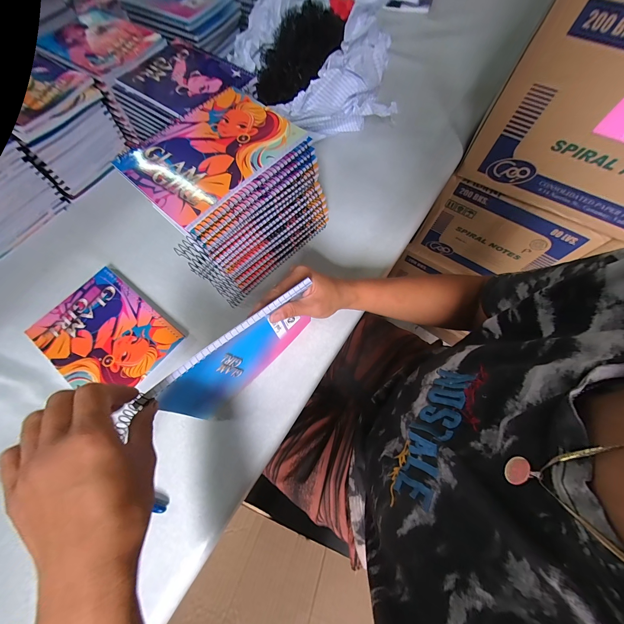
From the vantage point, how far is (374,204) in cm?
49.1

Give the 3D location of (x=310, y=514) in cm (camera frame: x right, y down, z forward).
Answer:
(-0.3, 35.4, 46.2)

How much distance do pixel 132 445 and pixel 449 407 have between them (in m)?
0.268

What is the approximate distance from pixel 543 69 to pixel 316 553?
32.51 inches

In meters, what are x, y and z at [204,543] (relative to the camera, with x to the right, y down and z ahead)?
(-0.125, 0.270, 0.309)

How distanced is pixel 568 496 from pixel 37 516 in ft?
0.950

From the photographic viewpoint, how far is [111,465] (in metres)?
0.165

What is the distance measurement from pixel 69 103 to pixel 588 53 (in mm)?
760

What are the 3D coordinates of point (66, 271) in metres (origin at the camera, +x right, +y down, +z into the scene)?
(-0.418, -0.070, 0.451)

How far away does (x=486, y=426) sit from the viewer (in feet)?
0.700

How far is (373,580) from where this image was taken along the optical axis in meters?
0.228

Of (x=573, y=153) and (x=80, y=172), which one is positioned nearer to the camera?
(x=573, y=153)

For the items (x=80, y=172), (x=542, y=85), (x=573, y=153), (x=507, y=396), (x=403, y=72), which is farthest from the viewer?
(x=403, y=72)

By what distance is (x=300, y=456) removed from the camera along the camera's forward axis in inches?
18.97

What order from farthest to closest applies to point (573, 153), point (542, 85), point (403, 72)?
point (403, 72) → point (573, 153) → point (542, 85)

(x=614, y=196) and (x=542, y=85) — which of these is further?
(x=614, y=196)

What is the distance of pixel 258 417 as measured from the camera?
1.169ft

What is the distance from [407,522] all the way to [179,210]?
1.221 ft

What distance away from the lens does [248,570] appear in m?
0.436

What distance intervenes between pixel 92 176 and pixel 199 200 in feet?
1.306

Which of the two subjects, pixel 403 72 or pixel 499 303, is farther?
pixel 403 72

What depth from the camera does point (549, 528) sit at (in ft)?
0.447

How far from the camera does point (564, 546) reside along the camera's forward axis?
0.127 meters
